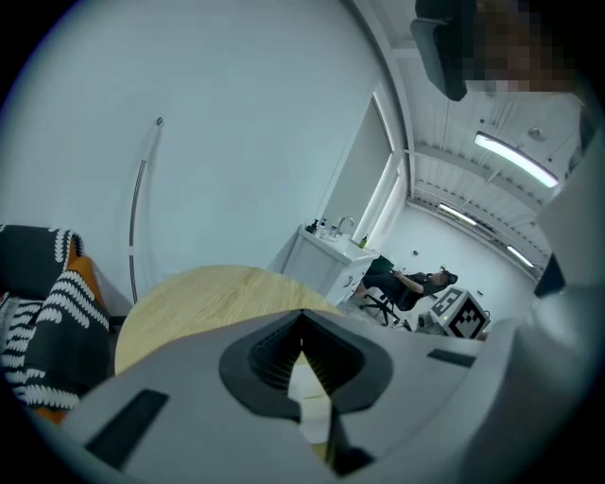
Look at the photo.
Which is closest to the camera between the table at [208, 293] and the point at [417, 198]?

the table at [208, 293]

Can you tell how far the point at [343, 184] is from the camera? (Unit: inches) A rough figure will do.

approximately 50 in

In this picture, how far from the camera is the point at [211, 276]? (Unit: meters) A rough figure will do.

approximately 0.35 m

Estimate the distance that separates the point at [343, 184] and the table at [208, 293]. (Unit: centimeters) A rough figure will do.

approximately 133 cm

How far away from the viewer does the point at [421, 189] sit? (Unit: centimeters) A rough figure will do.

approximately 277 cm

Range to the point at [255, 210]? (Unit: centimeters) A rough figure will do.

approximately 71 cm

